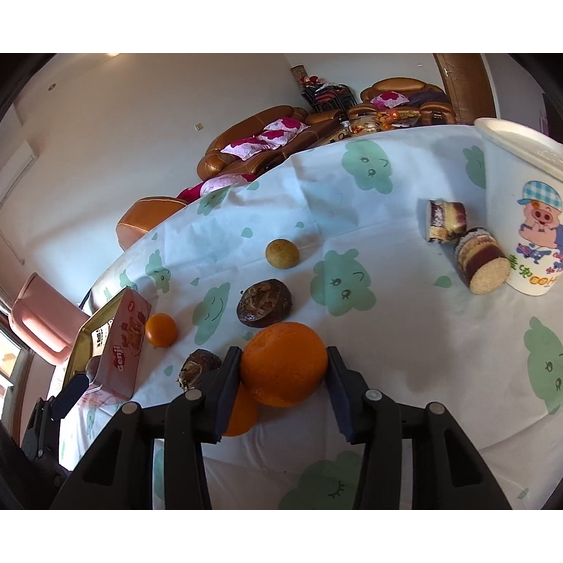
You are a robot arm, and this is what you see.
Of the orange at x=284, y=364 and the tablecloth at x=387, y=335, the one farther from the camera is the tablecloth.
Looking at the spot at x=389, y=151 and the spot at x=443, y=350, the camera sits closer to the spot at x=443, y=350.
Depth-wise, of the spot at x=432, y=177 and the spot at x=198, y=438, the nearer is the spot at x=198, y=438.
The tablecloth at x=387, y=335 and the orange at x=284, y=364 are 0.07 m apart.
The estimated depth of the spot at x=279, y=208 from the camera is 0.20 m.
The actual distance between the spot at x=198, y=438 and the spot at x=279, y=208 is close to 0.19 m.
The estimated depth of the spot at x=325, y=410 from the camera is 0.11 m.
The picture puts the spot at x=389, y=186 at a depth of 0.17 m.
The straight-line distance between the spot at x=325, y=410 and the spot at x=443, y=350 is 0.07 m.
